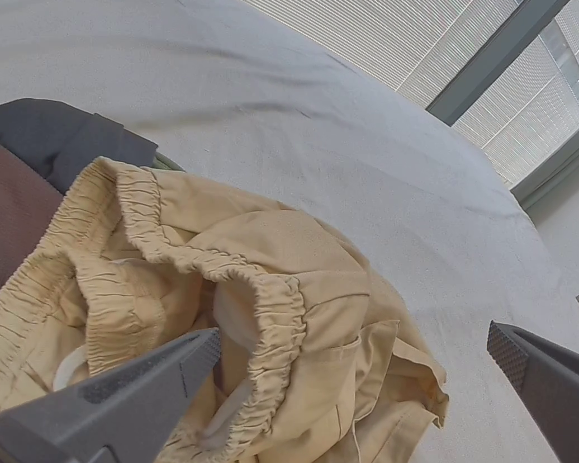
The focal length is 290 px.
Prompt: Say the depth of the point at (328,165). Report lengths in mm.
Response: 446 millimeters.

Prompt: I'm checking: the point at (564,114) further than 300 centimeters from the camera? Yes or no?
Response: No.

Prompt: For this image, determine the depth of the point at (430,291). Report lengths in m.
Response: 0.388 meters.

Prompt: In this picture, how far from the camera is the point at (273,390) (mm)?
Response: 117 millimeters.

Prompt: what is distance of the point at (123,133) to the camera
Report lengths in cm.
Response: 23.6 centimeters.

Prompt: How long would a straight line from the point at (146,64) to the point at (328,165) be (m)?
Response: 0.309 meters.

